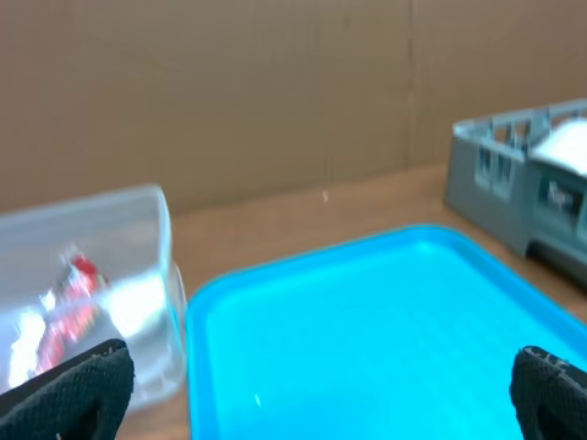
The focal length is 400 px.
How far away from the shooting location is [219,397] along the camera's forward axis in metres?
0.307

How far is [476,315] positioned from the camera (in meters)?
0.345

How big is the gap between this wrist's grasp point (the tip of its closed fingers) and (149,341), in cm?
24.3

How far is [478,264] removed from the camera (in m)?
0.400

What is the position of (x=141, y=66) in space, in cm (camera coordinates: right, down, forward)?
(-19.6, -19.9, 52.9)

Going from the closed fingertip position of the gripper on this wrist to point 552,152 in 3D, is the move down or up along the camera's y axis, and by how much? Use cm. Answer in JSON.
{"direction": "up", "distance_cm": 9.6}

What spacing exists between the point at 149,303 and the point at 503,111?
64.3 centimetres

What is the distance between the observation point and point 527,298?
1.123ft

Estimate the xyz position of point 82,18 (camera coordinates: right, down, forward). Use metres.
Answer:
(-0.254, -0.243, 0.497)

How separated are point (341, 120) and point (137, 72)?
0.290 meters

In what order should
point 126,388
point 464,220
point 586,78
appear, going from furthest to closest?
point 586,78 > point 464,220 > point 126,388

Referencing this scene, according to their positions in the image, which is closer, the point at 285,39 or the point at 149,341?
the point at 149,341

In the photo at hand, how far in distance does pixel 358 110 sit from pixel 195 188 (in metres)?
0.277

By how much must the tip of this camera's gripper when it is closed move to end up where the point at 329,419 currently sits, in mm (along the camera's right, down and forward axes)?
(19, 106, 181)

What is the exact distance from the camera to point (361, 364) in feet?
1.031

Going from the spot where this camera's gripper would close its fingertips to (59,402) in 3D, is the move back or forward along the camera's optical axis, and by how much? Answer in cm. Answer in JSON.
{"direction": "back", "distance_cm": 2.2}

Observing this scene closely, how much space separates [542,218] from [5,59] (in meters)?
0.641

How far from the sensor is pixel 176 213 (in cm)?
62.4

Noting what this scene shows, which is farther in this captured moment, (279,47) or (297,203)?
(297,203)

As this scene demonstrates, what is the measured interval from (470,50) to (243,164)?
1.291ft

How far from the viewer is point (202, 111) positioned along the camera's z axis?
0.568 meters

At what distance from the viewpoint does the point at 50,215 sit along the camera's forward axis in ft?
1.324

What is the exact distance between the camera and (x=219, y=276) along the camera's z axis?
18.02 inches

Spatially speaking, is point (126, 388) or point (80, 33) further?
point (80, 33)

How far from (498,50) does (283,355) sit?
0.578 meters

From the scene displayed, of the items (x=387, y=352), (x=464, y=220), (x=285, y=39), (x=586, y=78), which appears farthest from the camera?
(x=586, y=78)

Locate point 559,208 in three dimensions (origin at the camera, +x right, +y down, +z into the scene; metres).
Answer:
(0.255, -0.011, 0.361)
